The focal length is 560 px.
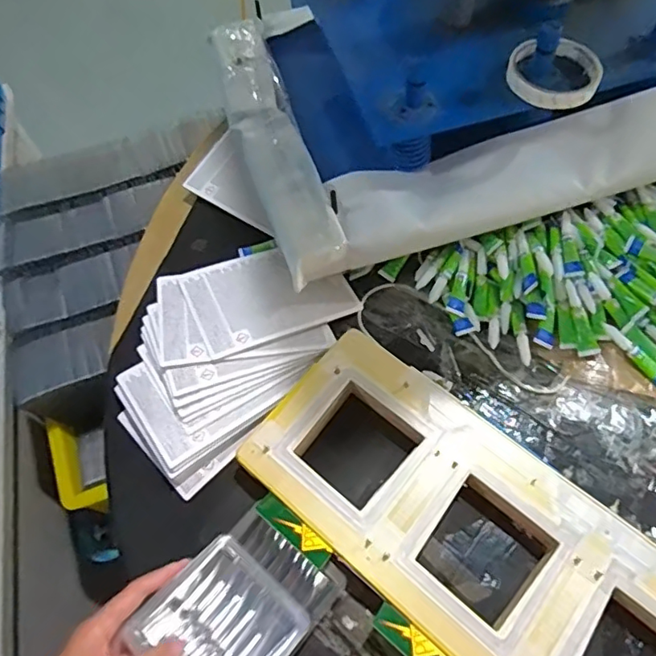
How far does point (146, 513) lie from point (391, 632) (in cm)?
24.5

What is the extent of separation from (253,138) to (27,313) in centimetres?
40.2

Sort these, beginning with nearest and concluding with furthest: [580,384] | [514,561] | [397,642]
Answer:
[397,642], [514,561], [580,384]

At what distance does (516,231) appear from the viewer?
23.71 inches

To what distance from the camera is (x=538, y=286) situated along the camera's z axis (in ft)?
1.86

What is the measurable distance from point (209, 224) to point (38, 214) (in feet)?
1.10

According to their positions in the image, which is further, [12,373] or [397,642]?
[12,373]

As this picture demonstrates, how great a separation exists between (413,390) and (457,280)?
144 millimetres

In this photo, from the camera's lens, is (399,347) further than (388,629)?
Yes

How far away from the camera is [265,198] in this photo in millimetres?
613

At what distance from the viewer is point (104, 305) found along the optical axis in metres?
0.77

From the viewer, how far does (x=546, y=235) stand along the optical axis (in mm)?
598

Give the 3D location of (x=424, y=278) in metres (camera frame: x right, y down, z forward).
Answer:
(0.104, -0.054, 0.599)

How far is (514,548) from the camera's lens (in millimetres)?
491

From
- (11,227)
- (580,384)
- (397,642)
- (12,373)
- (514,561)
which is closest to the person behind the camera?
(397,642)

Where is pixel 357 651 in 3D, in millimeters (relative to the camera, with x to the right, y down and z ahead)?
(24, 259, 459)

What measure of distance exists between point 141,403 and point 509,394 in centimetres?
36.2

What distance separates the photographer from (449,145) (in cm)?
57.1

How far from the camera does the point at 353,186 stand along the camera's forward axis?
56.4cm

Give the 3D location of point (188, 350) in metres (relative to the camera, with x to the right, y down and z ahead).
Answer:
(-0.135, 0.021, 0.547)

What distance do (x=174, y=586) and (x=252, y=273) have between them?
0.31 meters

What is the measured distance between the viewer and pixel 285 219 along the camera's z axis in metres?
0.58
